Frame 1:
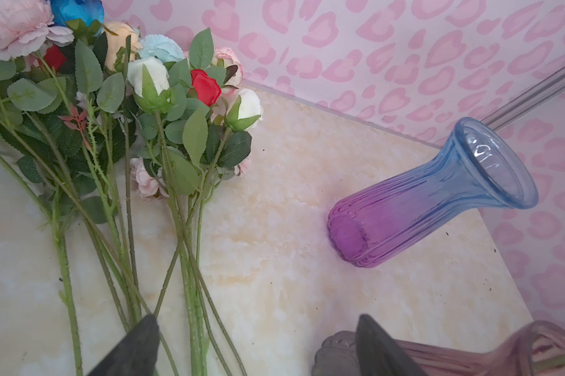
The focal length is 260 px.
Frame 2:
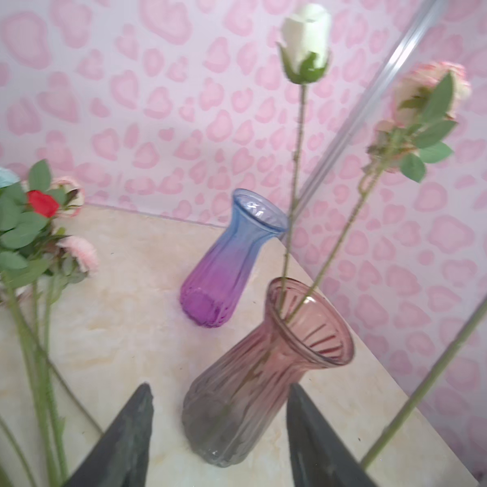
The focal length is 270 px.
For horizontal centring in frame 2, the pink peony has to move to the right.
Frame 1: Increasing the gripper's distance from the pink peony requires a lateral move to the right.
